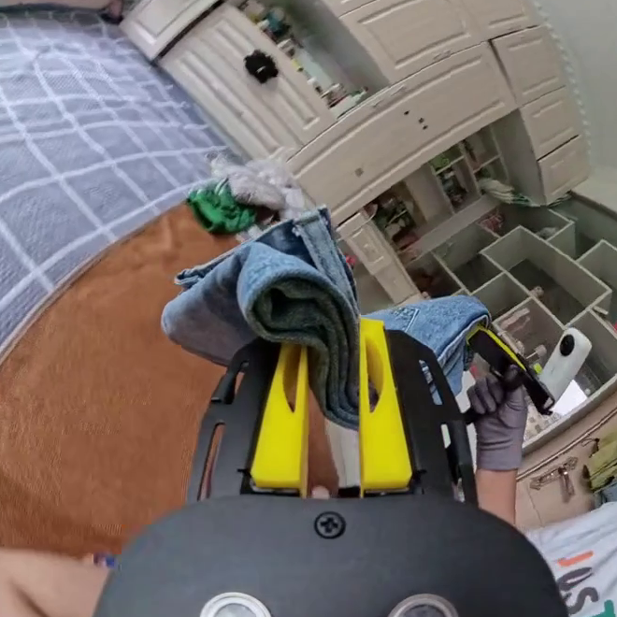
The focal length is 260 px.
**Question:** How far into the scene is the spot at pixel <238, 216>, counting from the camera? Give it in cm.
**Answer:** 182.4

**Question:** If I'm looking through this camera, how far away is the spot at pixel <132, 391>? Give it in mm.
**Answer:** 606

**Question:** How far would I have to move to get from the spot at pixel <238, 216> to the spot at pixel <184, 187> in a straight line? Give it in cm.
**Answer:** 47.4

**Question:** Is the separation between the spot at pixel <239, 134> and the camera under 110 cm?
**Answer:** No.

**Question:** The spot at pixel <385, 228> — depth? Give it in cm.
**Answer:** 393.2

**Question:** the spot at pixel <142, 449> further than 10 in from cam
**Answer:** Yes.

